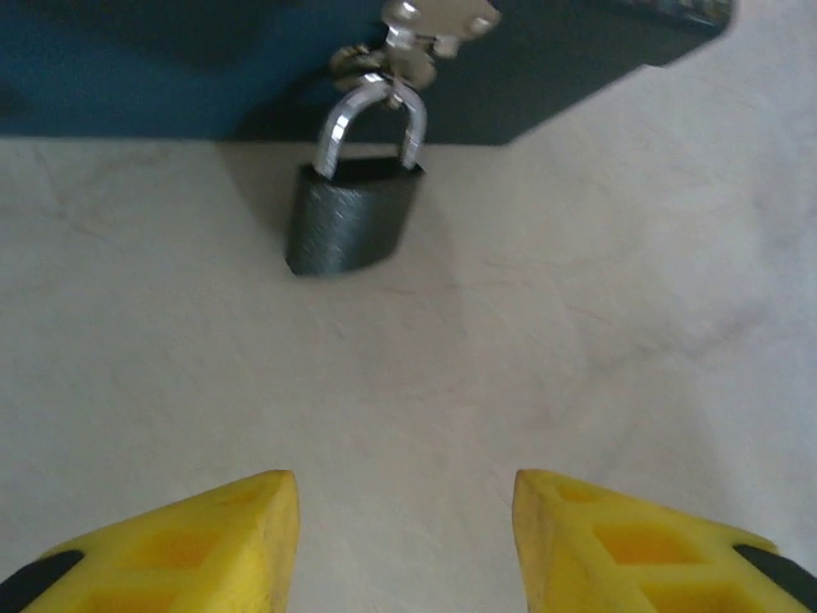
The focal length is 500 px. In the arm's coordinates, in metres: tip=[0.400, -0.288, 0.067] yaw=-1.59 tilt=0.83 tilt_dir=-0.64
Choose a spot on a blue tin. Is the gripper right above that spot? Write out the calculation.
Blue tin: pixel (153, 64)
Going straight down, the gripper lands at: (312, 472)
Offset right in the image: about -0.048 m
Offset up in the image: about 0.075 m
Image right, in the arm's axes = (cos(yaw), sin(yaw)) = (cos(-1.59), sin(-1.59)) = (-0.019, -1.000)
Image up, in the arm's axes = (-sin(yaw), cos(yaw)) = (1.000, -0.019)
Move = offset right * image right + offset up * image up = -0.048 * (-0.019, -1.000) + 0.075 * (1.000, -0.019) = (0.076, 0.047) m
New position = tip + move = (0.400, -0.288) + (0.076, 0.047) = (0.476, -0.241) m
Distance to move = sqrt(0.076^2 + 0.047^2) = 0.089 m
Lined up (within 0.02 m)? 0.089 >= 0.02, so no
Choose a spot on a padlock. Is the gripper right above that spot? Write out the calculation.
Padlock: pixel (351, 224)
Going straight down, the gripper lands at: (312, 472)
Offset right in the image: about -0.003 m
Offset up in the image: about 0.059 m
Image right, in the arm's axes = (cos(yaw), sin(yaw)) = (cos(-1.59), sin(-1.59)) = (-0.019, -1.000)
Image up, in the arm's axes = (-sin(yaw), cos(yaw)) = (1.000, -0.019)
Move = offset right * image right + offset up * image up = -0.003 * (-0.019, -1.000) + 0.059 * (1.000, -0.019) = (0.059, 0.002) m
New position = tip + move = (0.400, -0.288) + (0.059, 0.002) = (0.459, -0.286) m
Distance to move = sqrt(0.059^2 + 0.002^2) = 0.059 m
Lined up (within 0.02 m)? 0.059 >= 0.02, so no
